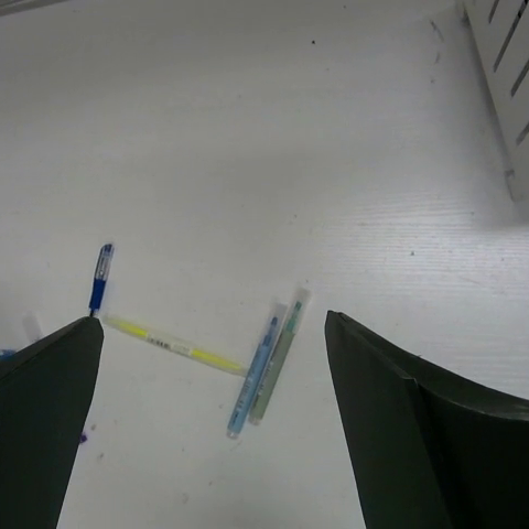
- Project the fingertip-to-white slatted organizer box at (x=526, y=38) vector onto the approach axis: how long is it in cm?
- Roughly 20.3 cm
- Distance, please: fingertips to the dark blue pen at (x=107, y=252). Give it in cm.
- Roughly 31.0 cm
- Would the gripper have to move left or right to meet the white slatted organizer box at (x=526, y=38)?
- Right
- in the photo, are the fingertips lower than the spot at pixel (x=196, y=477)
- No
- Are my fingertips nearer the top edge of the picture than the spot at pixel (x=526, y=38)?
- No
